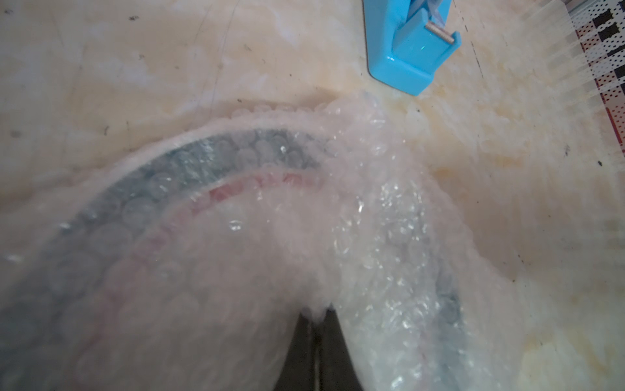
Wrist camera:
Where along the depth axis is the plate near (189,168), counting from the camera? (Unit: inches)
4 in
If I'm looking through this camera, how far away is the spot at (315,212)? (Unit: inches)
4 in
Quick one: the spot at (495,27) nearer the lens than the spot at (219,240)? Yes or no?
no
